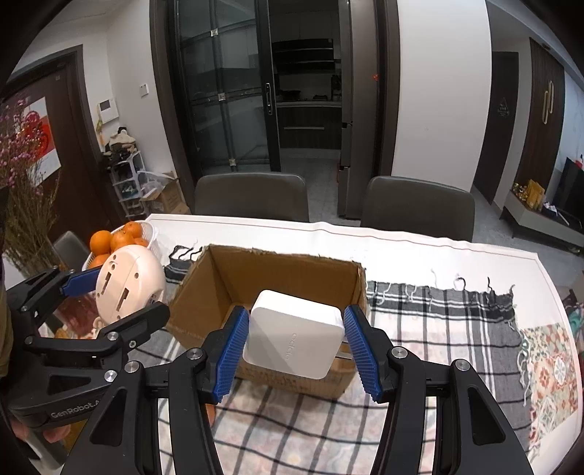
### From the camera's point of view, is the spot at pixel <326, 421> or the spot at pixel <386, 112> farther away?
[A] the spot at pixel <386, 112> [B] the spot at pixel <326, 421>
A

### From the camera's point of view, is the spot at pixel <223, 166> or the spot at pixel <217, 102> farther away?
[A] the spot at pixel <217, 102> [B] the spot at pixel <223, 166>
B

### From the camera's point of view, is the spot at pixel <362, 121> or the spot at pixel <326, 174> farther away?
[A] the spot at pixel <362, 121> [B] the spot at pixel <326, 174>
B

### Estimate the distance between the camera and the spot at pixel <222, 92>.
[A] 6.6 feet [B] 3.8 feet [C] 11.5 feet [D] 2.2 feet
B

